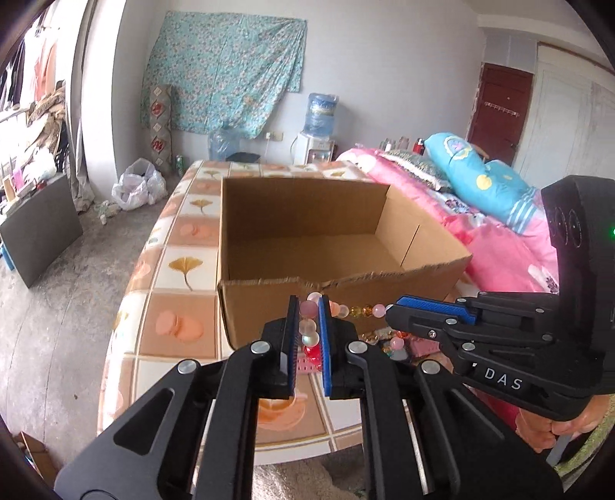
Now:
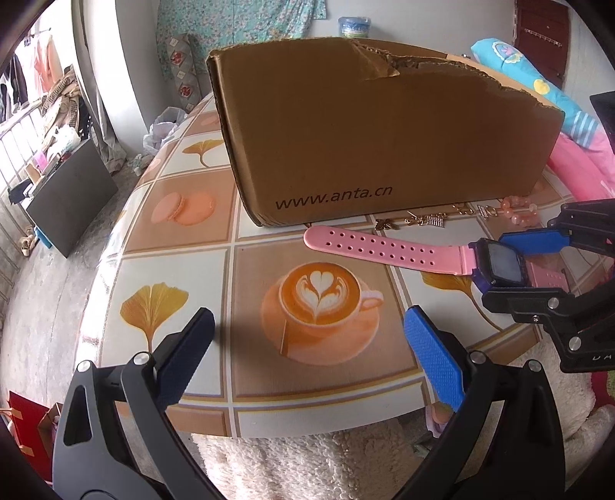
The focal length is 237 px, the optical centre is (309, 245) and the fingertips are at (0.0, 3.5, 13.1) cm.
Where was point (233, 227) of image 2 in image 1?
[218, 350]
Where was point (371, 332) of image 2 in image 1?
[301, 414]
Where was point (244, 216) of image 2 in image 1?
[224, 342]
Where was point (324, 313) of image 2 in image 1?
[275, 405]
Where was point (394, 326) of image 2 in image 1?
[313, 411]
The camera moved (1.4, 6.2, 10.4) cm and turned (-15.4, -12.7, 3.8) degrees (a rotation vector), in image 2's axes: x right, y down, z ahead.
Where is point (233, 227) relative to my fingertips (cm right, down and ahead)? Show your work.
Same point in image 1: (218, 350)
Lens distortion: too large to triangulate
Depth ≈ 15.2 cm
Right of the camera = (x − centre x) × depth / focal length = (233 − 309) × 15.2 / 237 = -4.9 cm
Down from the camera = (y − centre y) × depth / focal length = (227 − 245) × 15.2 / 237 = -1.2 cm
From the fingertips = (right, down, depth) − fingertips = (-4.9, -1.2, 15.2) − (0.0, 3.5, 13.1) = (-4.9, -4.7, 2.1) cm
Between the fingers? no
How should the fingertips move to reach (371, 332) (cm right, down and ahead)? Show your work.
Same point in image 1: (301, 414)
Lens distortion: too large to triangulate
Depth ≈ 11.1 cm
Right of the camera ≈ 3.2 cm
Down from the camera ≈ 4.4 cm
From the fingertips = (right, down, depth) − fingertips = (3.2, 4.4, 11.1) − (0.0, 3.5, 13.1) = (3.2, 0.9, -2.0) cm
Between the fingers? maybe
